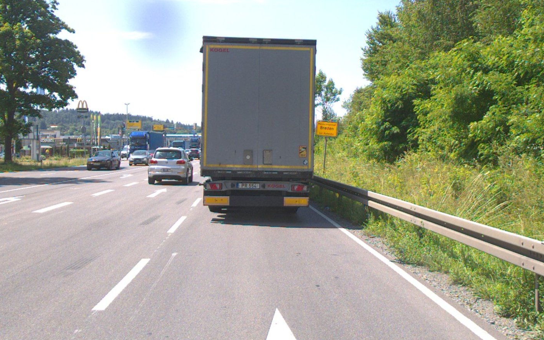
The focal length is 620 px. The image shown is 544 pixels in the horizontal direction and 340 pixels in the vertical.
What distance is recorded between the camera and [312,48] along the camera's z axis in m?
13.8

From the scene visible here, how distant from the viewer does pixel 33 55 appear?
56.8 m

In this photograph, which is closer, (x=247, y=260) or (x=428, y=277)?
(x=428, y=277)

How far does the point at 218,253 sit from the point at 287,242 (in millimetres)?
1753

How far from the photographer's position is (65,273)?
26.2 ft

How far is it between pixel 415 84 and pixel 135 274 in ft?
73.7

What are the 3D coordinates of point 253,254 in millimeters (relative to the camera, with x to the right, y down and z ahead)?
(-288, 1234, 9565)

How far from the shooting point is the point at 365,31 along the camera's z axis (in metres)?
57.0

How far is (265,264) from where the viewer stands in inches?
344

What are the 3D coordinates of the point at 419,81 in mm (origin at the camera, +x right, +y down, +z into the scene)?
(6783, -3870, 28673)

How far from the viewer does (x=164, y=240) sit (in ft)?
36.1

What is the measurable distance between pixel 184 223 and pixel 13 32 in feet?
137

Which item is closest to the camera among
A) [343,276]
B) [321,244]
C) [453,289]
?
[453,289]

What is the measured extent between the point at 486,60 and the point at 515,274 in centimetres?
1538

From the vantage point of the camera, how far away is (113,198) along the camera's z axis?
786 inches

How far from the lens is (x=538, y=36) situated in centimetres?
1496

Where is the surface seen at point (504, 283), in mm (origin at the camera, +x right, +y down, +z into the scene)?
(2503, 1165, 6766)

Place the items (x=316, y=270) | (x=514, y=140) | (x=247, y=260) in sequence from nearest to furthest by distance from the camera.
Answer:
1. (x=316, y=270)
2. (x=247, y=260)
3. (x=514, y=140)

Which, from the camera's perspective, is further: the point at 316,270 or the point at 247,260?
the point at 247,260

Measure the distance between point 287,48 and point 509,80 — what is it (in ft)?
25.2

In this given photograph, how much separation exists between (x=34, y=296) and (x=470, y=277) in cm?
509

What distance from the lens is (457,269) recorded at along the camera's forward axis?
7857 millimetres

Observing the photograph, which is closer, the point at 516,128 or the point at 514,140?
the point at 516,128
